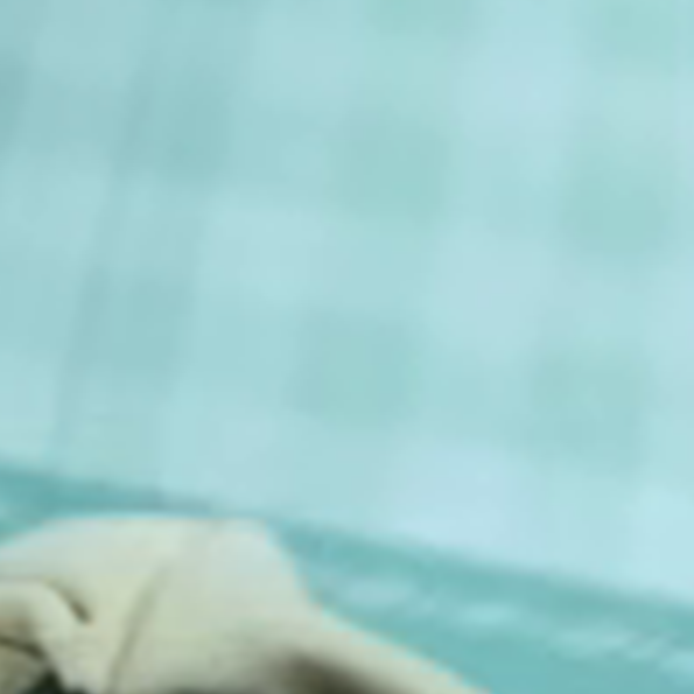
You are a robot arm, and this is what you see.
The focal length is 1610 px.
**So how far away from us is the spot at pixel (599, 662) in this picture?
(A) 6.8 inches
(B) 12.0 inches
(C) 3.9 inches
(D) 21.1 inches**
D

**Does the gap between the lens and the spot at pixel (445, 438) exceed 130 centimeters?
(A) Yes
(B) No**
B

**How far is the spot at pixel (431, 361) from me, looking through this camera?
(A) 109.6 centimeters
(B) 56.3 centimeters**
B

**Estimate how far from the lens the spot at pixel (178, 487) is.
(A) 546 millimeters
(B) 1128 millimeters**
A

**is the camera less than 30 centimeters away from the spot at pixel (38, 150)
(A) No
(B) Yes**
A

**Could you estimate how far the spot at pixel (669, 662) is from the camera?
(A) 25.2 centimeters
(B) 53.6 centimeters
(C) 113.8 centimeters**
B

